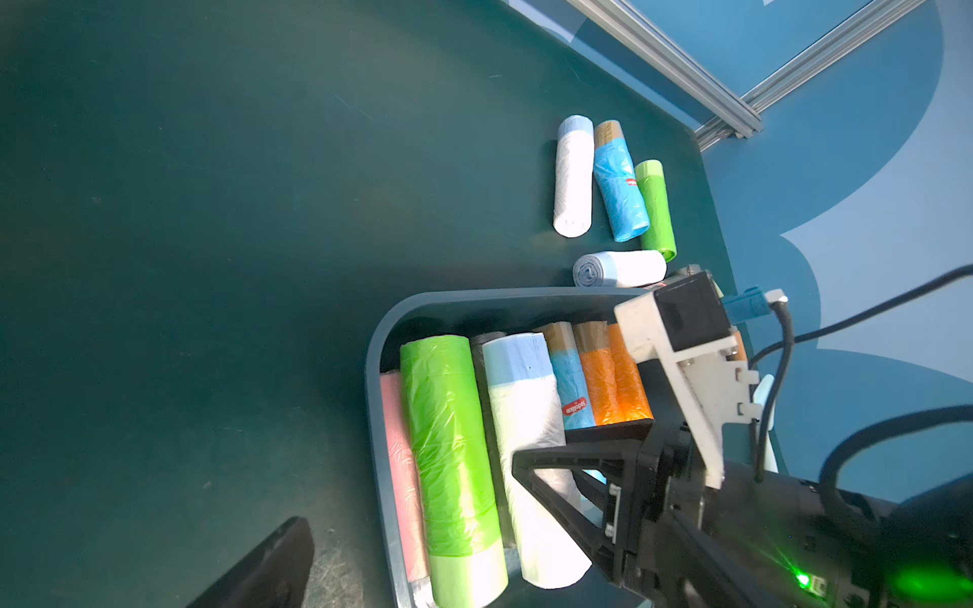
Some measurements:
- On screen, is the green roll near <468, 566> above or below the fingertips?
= below
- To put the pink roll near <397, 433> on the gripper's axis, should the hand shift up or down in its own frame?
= down
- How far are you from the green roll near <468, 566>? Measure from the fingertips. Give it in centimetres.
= 11.6
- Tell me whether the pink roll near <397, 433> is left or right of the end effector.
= left
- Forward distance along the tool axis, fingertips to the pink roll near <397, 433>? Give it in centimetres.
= 10.1
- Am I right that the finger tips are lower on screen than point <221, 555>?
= no
